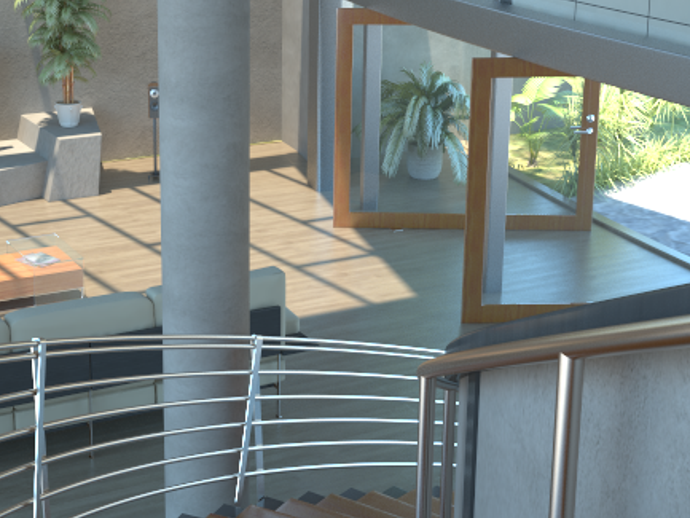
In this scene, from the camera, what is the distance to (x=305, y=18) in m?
14.6

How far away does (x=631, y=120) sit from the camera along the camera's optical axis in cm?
1020

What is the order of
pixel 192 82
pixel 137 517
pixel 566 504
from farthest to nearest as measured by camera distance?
pixel 137 517, pixel 192 82, pixel 566 504

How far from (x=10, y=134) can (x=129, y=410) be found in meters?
9.61

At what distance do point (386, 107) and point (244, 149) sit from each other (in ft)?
21.8

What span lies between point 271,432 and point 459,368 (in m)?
6.05

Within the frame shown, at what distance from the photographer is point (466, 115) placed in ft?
40.8

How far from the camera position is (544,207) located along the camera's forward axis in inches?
407

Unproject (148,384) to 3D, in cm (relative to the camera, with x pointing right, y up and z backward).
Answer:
(-118, -75, -846)

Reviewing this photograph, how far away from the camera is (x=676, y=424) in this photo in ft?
6.81

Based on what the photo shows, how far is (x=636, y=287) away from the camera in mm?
10613

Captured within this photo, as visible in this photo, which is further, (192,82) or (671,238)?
(671,238)

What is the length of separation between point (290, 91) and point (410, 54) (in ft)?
10.9

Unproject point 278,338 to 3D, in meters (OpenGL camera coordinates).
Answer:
(-0.29, -0.34, -6.17)

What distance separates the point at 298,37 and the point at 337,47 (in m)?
2.81

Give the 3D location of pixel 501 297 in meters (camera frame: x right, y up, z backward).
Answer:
(1.14, -0.27, -10.51)

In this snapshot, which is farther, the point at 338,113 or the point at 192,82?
the point at 338,113

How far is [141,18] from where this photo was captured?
1450 cm

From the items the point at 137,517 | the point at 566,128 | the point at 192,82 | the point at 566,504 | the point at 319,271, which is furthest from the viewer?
the point at 319,271

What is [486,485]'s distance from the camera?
10.00ft

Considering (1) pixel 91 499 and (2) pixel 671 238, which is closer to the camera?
(1) pixel 91 499

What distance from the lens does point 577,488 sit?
243 centimetres

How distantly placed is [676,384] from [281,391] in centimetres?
731
